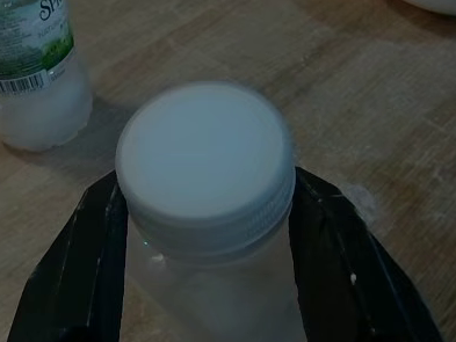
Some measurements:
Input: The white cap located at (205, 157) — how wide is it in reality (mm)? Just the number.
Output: 35
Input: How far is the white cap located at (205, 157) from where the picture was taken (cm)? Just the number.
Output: 9.1
